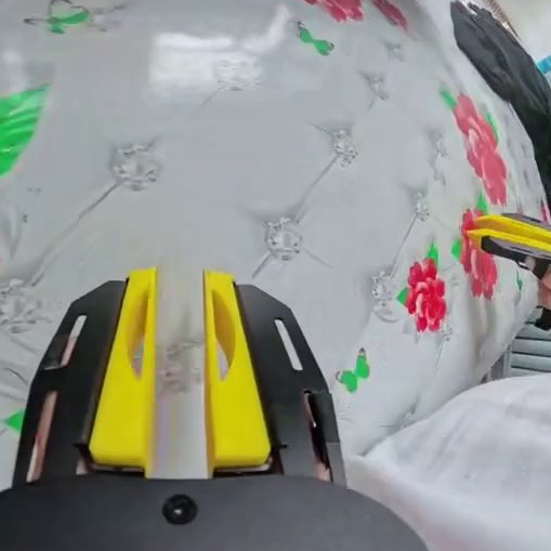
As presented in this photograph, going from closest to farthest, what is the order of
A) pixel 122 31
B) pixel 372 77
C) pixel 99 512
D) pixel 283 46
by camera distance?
pixel 99 512, pixel 122 31, pixel 283 46, pixel 372 77

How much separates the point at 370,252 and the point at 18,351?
28.2 centimetres

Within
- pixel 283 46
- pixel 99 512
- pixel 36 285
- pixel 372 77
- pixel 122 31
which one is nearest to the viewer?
pixel 99 512

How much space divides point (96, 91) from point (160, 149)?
65 millimetres

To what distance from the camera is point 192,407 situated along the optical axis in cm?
18.4

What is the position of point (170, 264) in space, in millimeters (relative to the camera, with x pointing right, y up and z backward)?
(-66, 7, -185)

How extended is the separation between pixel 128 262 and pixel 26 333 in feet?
0.256

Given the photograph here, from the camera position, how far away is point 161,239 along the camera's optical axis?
0.183m

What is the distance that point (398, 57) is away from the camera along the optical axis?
363mm

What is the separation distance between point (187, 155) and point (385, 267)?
0.200m

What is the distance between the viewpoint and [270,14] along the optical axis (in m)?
0.253

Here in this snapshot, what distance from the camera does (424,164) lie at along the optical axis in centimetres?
34.4

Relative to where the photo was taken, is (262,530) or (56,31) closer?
(262,530)

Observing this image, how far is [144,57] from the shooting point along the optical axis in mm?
183

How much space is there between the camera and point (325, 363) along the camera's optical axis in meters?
0.240

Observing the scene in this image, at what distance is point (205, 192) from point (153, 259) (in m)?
0.059

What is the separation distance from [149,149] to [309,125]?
0.470 feet

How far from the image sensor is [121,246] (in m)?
0.169

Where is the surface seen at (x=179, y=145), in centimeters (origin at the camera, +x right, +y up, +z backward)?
(-6.3, 9.1, -19.3)

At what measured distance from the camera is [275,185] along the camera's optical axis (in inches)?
9.04

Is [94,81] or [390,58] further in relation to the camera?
[390,58]

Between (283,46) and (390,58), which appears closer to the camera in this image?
(283,46)

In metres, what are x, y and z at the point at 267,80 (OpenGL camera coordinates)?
(0.003, 0.168, -0.238)
